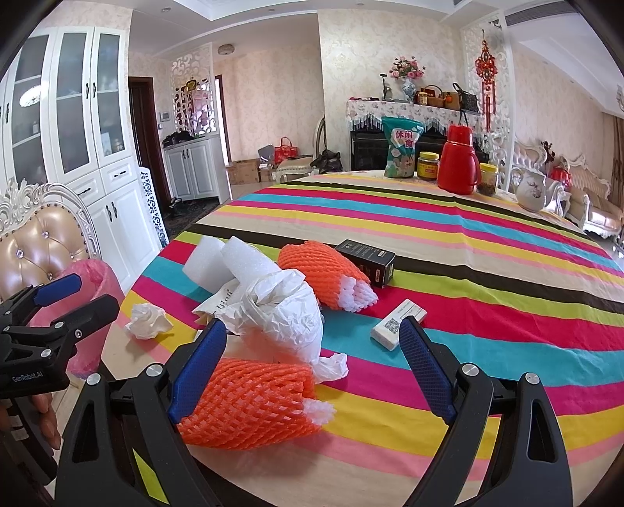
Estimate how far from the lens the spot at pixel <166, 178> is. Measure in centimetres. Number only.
286.2

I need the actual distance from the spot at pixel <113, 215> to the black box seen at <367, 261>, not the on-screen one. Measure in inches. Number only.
73.2

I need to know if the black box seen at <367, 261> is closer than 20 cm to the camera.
nope

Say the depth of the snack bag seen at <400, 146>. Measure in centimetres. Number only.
76.9

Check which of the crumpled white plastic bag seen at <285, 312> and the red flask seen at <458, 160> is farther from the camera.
red flask

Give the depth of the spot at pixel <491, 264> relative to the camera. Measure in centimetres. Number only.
35.1

